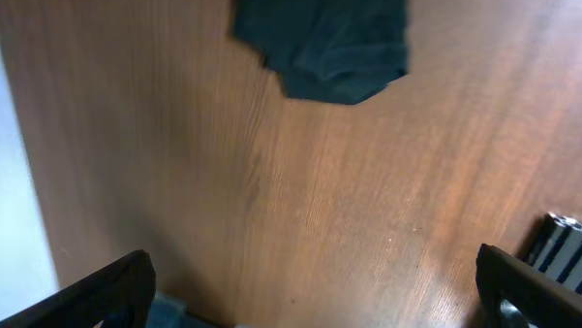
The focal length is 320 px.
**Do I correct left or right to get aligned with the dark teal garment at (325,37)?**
Right.

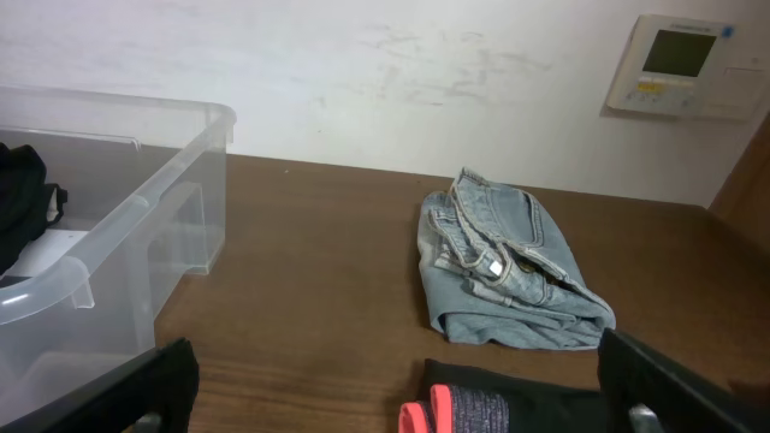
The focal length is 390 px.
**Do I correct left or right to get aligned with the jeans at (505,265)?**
Right.

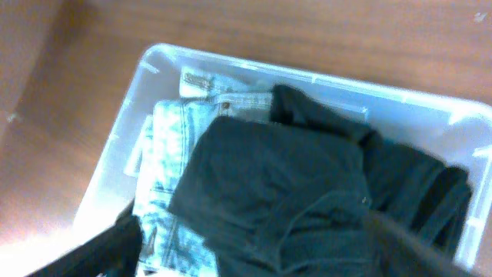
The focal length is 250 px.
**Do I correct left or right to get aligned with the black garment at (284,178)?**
Right.

